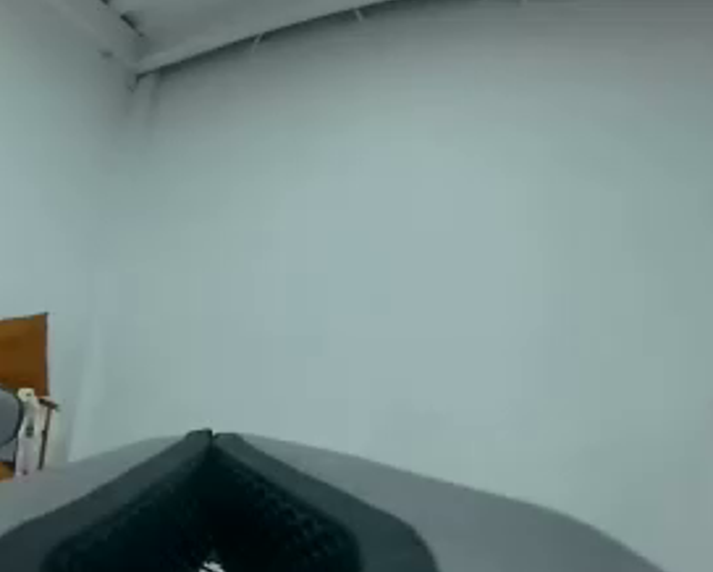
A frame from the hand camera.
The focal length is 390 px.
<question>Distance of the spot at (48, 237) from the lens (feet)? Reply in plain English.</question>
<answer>In this image, the depth of the spot at (48, 237) is roughly 5.2 ft.</answer>
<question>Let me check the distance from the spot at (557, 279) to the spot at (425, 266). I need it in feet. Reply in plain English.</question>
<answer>The spot at (557, 279) and the spot at (425, 266) are 1.5 ft apart.</answer>
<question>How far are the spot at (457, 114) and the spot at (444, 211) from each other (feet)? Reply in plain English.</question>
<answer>The vector from the spot at (457, 114) to the spot at (444, 211) has a length of 1.4 ft.</answer>
